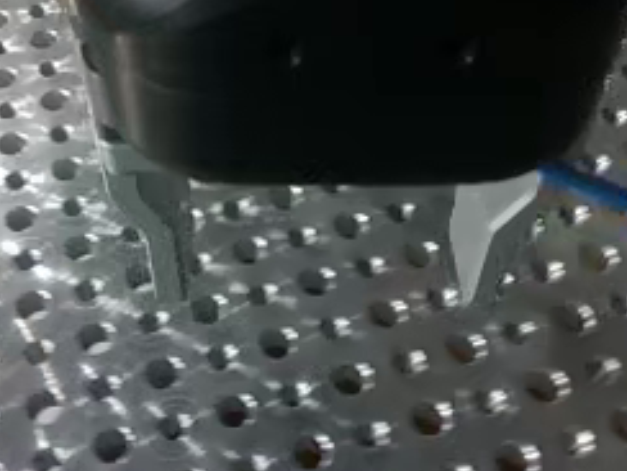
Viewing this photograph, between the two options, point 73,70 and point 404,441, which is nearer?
point 404,441

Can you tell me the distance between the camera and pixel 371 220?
0.212m

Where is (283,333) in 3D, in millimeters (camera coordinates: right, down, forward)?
(-7, 24, 192)

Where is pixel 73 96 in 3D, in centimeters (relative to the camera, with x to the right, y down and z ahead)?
(-7.4, -4.3, 23.6)

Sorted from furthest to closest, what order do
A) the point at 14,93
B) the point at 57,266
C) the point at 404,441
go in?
the point at 14,93 > the point at 57,266 > the point at 404,441

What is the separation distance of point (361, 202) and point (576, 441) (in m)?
0.081

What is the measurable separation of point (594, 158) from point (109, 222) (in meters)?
0.136

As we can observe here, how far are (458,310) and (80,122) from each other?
0.402ft

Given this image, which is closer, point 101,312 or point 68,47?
point 101,312

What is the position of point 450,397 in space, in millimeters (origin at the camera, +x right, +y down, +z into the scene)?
(32, 38, 183)

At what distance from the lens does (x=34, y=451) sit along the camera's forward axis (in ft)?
0.569

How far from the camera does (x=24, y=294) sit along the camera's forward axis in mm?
197

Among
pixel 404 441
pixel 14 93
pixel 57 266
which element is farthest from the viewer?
pixel 14 93

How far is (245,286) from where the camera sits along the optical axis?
199mm

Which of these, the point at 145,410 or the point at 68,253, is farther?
the point at 68,253

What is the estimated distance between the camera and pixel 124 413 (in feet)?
0.588

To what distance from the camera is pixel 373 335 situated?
7.55 inches

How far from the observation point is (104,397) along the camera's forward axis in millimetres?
181

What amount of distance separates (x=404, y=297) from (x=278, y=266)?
33 millimetres

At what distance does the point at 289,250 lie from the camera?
20.5 cm

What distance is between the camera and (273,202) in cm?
21.4

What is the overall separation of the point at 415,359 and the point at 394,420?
17mm

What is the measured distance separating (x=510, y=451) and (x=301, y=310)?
0.191 feet
